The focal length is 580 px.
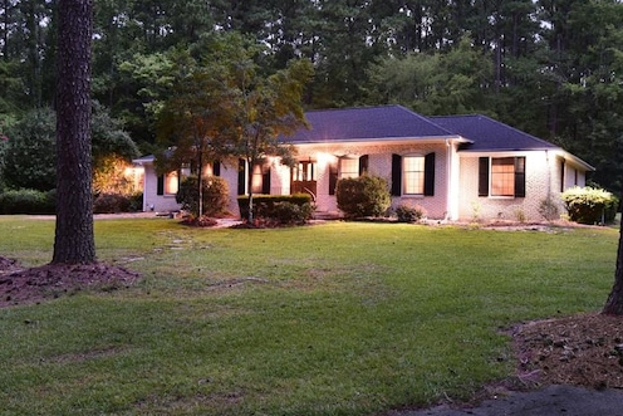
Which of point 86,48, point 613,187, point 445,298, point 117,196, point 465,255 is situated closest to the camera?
point 445,298

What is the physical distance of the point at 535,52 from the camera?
34.4 meters

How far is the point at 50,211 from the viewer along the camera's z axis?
2458 cm

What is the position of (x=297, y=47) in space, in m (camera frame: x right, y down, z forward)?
(-0.94, -10.43, 38.20)

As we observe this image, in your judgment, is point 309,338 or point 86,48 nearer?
point 309,338

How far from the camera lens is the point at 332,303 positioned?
19.8 ft

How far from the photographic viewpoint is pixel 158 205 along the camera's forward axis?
2388cm

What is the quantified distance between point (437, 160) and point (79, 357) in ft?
50.5

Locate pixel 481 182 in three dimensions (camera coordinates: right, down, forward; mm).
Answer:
(5401, -792, 18628)

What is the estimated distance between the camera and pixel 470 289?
6.85m

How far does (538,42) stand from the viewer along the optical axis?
122 ft

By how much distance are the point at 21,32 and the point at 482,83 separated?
29.3 meters

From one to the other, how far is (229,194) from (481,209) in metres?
8.48

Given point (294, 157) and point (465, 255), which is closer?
point (465, 255)

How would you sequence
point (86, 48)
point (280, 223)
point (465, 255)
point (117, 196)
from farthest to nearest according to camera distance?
point (117, 196) > point (280, 223) > point (465, 255) > point (86, 48)

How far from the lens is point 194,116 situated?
1595 cm

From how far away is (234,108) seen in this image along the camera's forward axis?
15.9m

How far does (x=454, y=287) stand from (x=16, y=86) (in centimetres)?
3286

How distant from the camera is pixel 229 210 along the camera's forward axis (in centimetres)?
2083

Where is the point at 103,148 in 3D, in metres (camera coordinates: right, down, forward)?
(-9.30, -2.63, 26.07)

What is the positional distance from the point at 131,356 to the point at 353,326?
190 centimetres

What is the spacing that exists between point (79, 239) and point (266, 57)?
30.1 m

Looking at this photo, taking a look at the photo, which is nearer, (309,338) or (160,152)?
(309,338)
